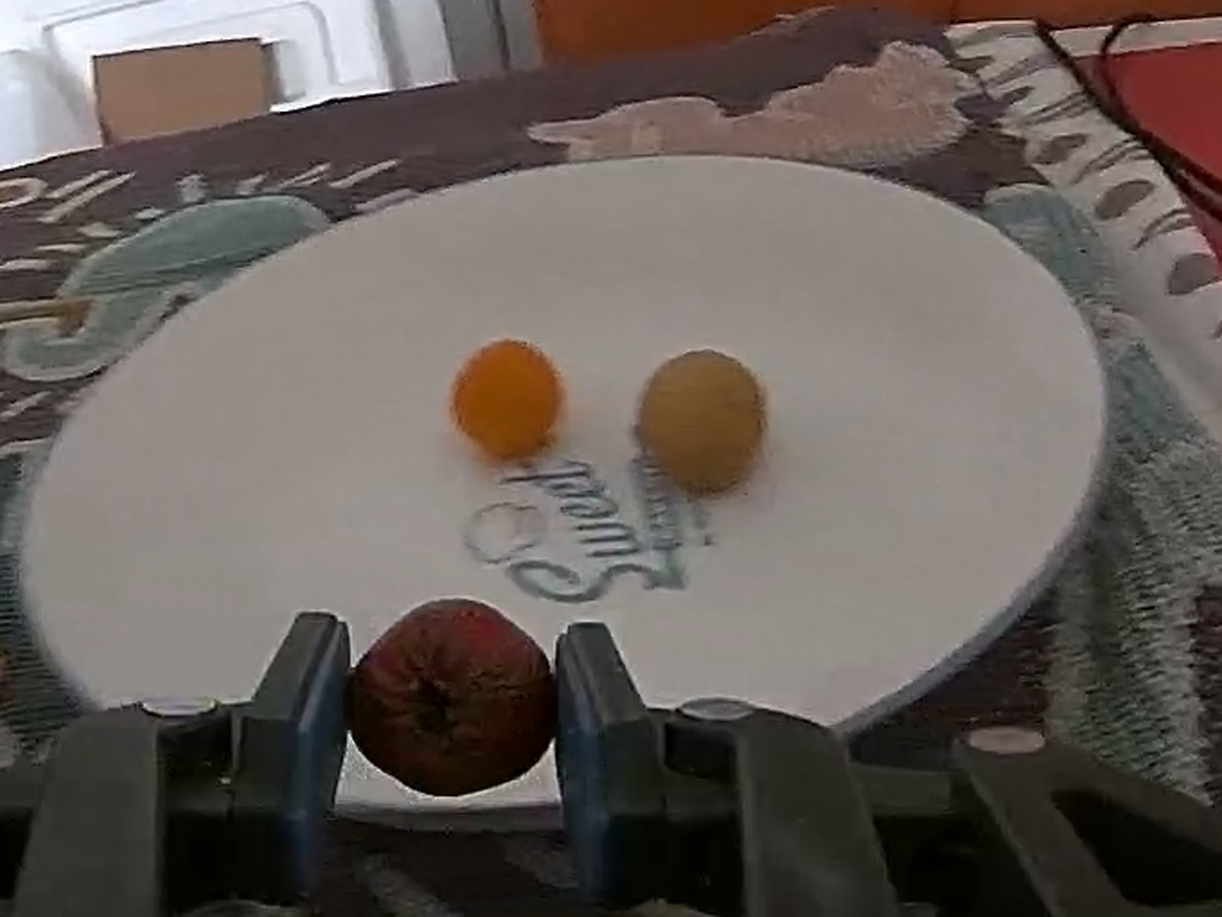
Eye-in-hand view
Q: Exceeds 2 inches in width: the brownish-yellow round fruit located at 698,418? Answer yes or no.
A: No
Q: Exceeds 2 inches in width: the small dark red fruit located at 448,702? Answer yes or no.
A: No
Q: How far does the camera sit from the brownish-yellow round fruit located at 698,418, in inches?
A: 10.3 inches
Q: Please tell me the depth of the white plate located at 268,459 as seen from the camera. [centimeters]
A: 29.2 centimeters
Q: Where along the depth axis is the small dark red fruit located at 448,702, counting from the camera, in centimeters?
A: 11.8 centimeters
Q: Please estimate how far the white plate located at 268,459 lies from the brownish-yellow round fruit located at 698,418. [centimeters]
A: 9.5 centimeters
